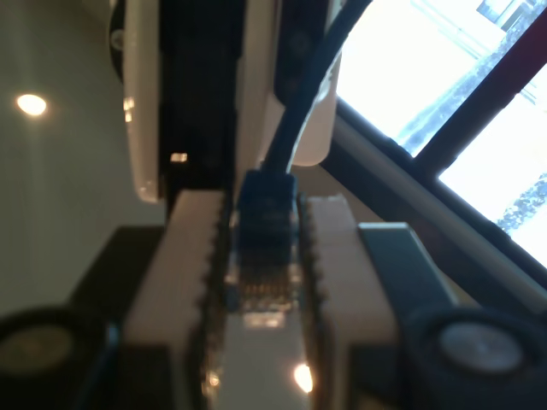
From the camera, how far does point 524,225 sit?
2.293m

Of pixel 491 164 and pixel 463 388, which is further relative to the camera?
pixel 491 164

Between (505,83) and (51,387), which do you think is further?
(505,83)

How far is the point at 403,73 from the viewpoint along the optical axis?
233.1 cm

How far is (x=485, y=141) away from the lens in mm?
2235

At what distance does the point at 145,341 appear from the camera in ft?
0.239

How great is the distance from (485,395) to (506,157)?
2.400 metres

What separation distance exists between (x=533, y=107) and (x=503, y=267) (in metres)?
0.676

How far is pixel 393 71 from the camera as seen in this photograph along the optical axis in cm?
233.6

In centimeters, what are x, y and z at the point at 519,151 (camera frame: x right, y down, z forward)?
(104.9, -24.1, 222.4)

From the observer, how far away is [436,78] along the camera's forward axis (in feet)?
7.586

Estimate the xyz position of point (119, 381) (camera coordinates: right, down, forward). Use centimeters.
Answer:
(-1.9, 2.2, 6.7)

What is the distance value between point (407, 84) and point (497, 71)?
1.247 ft

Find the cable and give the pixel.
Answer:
(267, 201)

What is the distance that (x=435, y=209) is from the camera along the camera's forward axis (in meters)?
2.242

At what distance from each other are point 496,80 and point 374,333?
2286 mm

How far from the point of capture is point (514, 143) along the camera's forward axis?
87.24 inches
